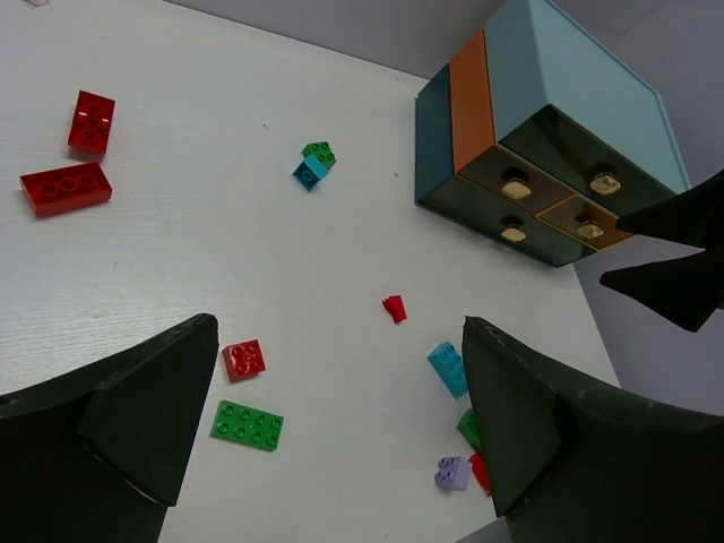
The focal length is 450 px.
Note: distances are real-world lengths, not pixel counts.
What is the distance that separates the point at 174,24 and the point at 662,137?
705mm

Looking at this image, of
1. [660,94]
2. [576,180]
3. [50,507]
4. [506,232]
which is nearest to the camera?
[50,507]

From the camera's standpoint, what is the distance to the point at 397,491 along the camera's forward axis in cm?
47.9

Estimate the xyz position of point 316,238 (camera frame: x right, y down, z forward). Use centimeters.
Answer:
(-4.6, -4.6, 54.5)

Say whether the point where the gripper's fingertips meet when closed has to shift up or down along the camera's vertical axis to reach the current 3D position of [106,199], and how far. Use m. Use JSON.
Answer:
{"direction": "up", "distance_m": 0.090}

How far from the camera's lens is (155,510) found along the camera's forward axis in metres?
0.106

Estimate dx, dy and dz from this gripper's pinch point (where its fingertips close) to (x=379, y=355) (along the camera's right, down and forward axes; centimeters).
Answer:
(3.6, 7.9, 38.2)

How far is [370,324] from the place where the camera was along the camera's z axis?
21.30 inches

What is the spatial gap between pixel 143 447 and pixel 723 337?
829 millimetres

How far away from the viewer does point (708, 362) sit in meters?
0.718

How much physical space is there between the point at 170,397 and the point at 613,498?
0.099m

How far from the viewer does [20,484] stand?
6.4 cm

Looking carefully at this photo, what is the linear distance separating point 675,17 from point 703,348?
557mm

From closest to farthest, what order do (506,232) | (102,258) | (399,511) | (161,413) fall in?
(161,413), (102,258), (399,511), (506,232)

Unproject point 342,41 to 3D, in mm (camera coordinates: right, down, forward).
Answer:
(-17, -363, 684)

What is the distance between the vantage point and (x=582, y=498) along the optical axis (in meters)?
0.070

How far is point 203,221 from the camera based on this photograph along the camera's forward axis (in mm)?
474

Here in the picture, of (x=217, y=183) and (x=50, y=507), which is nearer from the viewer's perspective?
(x=50, y=507)

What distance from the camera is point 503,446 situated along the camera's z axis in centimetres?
10.6

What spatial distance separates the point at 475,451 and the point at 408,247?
0.280 metres

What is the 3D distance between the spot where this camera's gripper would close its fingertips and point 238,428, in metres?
0.300

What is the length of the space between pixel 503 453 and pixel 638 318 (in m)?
0.835

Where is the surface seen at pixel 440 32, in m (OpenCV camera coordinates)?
(0.141, -0.395, 0.715)

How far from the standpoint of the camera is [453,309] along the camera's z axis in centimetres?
62.5

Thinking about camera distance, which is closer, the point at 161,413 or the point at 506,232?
the point at 161,413

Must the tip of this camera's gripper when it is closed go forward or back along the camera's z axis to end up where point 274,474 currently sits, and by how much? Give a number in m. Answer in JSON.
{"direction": "forward", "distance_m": 0.269}

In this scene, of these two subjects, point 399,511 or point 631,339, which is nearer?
point 399,511
